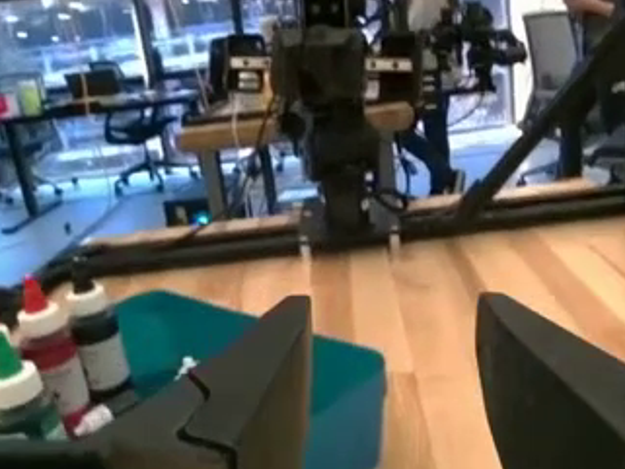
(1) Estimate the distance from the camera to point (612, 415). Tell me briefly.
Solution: Roughly 6.4 cm.
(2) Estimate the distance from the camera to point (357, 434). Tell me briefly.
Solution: Roughly 36.3 cm.
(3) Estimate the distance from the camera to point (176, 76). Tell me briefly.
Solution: Roughly 453.6 cm.
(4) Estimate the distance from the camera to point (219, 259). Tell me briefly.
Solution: Roughly 78.6 cm.
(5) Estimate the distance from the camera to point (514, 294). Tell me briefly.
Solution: Roughly 58.6 cm.
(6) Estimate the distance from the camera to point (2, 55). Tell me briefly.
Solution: Roughly 451.0 cm.
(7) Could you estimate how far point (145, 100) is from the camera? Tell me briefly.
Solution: Looks like 412.9 cm.
